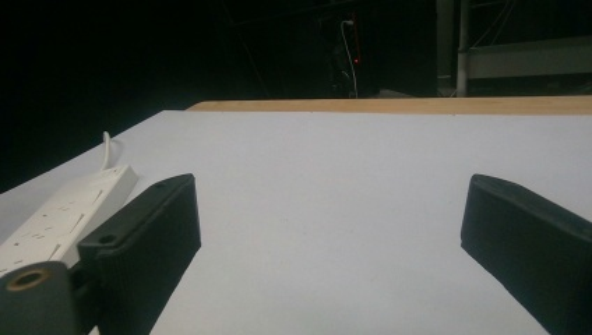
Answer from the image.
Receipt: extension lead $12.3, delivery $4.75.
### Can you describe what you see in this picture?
Two dark gripper fingers reach over a mostly bare white tabletop with a white power strip on the left and a dark background behind it.

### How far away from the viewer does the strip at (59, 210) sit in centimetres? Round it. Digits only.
33

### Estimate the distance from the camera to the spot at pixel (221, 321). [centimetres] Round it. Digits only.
19

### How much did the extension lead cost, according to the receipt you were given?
The extension lead cost $12.3.

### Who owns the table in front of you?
I can't tell who owns the table from a photo.

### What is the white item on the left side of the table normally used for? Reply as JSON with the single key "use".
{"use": "supplying electricity to several plugged-in devices"}

